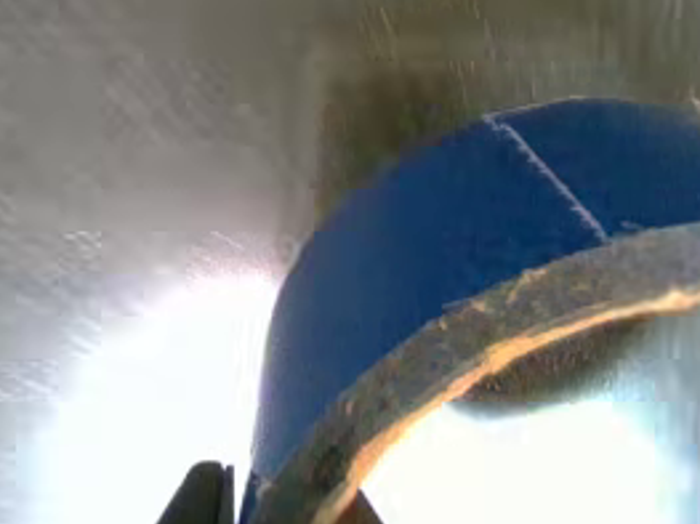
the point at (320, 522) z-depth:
8 cm
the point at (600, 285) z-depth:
8 cm
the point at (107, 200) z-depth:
20 cm
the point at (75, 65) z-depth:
19 cm
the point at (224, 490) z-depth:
9 cm
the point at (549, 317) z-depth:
8 cm
